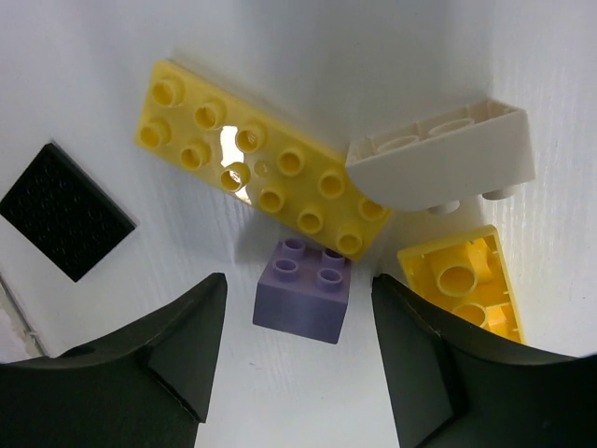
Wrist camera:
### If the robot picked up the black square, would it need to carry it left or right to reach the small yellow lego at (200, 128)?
Right

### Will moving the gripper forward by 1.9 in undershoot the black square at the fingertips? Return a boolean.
False

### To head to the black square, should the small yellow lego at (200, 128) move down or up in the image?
Down

